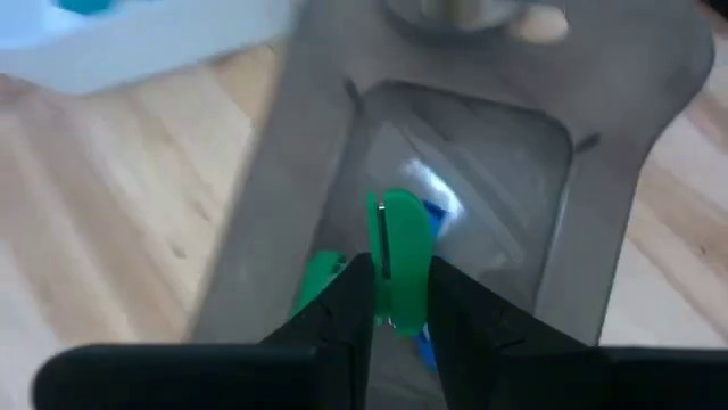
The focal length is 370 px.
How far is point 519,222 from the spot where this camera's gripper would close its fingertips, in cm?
10.7

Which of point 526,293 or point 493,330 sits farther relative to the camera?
point 526,293

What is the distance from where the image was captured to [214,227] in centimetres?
22.0

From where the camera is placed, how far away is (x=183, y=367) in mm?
35

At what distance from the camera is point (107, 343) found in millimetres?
225

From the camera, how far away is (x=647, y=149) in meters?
0.187

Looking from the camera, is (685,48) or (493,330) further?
(685,48)

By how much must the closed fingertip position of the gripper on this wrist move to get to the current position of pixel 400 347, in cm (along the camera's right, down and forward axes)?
(0.8, 5.5, 8.2)

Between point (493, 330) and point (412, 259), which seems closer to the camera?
point (493, 330)

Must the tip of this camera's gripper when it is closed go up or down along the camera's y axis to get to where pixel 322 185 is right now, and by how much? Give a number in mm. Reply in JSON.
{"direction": "up", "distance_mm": 31}

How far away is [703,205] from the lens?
18.0cm

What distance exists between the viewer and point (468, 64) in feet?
0.686

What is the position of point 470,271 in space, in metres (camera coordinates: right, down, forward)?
(0.054, 0.034, 0.191)

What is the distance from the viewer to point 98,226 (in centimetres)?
23.3

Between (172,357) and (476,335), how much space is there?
5.1 centimetres

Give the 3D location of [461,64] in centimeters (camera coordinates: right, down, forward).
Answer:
(5.5, -8.1, 20.9)

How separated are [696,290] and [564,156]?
88mm

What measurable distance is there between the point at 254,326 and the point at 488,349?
17.3cm

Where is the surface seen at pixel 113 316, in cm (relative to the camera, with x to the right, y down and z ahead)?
(-15.3, 6.6, 22.3)

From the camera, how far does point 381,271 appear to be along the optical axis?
9.8cm

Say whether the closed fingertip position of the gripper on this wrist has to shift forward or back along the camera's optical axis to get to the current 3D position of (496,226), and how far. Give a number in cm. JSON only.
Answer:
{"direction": "forward", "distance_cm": 8.3}

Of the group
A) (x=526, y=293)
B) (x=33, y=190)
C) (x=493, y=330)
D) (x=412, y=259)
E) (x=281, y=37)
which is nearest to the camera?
(x=493, y=330)

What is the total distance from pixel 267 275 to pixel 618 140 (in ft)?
0.658

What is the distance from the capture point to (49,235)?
0.238 metres

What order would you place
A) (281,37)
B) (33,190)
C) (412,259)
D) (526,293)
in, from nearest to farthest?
(412,259), (526,293), (281,37), (33,190)

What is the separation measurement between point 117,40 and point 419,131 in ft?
0.551

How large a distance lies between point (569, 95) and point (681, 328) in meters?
0.126
